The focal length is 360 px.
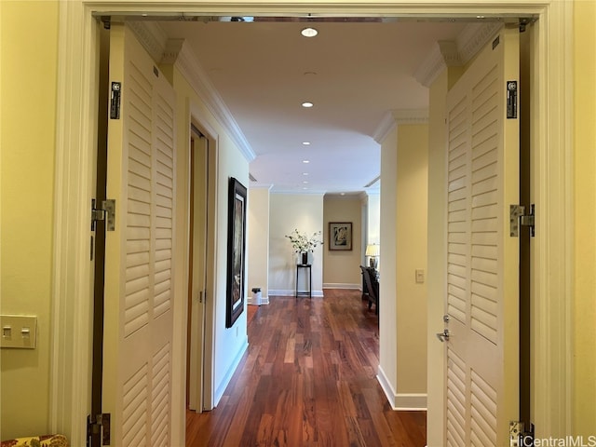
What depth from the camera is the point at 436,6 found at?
1106 mm

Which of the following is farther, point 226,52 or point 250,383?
point 250,383

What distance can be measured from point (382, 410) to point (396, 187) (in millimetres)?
1905

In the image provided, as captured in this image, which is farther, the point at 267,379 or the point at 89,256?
the point at 267,379

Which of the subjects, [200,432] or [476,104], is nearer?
[476,104]

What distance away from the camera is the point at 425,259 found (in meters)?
3.12

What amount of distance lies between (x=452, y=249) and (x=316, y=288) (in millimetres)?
7251

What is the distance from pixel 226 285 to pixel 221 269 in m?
0.32

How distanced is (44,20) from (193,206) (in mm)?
1891

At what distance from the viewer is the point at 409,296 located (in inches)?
122

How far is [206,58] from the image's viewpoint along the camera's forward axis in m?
2.15

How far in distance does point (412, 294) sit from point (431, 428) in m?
1.13

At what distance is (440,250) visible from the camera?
223 centimetres

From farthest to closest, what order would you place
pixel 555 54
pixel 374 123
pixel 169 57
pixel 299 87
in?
pixel 374 123 > pixel 299 87 > pixel 169 57 > pixel 555 54

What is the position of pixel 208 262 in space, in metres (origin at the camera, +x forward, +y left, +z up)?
(2.96, 0.74, -0.32)

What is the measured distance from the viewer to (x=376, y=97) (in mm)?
2732

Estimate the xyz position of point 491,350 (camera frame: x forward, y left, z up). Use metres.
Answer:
(1.22, -0.66, -0.43)

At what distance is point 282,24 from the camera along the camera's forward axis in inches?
69.8

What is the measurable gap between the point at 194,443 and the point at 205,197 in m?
1.80

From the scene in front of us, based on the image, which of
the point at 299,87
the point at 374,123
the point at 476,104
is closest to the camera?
the point at 476,104

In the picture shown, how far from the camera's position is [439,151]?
6.92 ft

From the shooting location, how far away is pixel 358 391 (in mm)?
3381

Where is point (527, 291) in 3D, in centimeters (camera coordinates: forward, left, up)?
(115, -74, -22)
